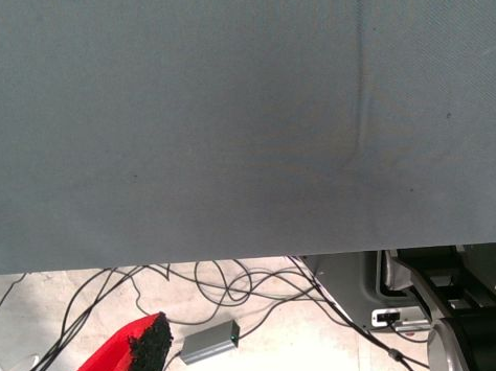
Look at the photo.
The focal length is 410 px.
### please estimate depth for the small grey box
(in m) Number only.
1.41

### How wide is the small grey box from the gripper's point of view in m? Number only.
0.10

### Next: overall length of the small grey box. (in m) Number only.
0.22

